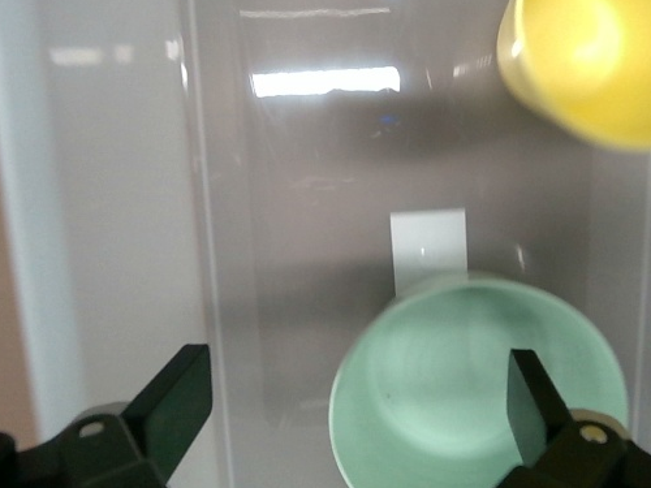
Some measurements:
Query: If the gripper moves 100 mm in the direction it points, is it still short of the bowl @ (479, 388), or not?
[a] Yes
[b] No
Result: b
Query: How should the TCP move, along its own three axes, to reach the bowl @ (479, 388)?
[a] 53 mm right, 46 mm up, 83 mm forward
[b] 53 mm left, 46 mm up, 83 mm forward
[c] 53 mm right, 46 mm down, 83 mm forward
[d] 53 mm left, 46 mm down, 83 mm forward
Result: c
